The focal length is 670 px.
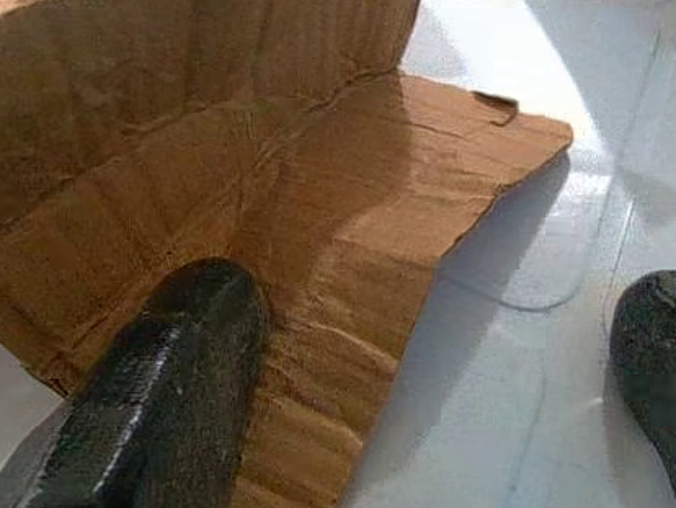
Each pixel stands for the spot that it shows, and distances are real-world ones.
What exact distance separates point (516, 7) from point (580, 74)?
0.114 feet

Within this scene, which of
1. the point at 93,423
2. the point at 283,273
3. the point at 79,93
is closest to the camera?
the point at 93,423

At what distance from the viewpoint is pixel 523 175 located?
0.122 meters

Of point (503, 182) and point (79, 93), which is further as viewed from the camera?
point (503, 182)

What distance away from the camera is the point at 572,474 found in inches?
3.23

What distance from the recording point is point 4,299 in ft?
0.293

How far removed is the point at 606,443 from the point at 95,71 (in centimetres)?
8.5

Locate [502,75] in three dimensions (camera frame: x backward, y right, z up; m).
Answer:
(-0.150, 0.038, 0.041)

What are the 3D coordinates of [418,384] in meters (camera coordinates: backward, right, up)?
(-0.096, 0.012, -0.019)

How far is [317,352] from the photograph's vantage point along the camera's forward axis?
0.322 feet

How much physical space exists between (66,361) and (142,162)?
0.031 metres

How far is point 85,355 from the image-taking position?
0.098 meters

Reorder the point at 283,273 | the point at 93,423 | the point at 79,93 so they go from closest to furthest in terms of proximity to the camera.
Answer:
the point at 93,423 < the point at 79,93 < the point at 283,273

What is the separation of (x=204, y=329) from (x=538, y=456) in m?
0.047

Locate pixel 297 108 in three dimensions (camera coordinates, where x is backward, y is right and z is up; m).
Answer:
(-0.125, -0.007, 0.027)

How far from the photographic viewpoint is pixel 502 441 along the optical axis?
9.1 cm

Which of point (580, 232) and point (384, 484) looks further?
point (580, 232)

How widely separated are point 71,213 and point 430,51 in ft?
0.319

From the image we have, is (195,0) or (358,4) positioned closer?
(195,0)

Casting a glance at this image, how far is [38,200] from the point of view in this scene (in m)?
0.089

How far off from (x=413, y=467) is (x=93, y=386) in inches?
1.75

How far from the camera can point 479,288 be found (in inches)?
4.25

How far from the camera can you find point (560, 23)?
6.46 inches
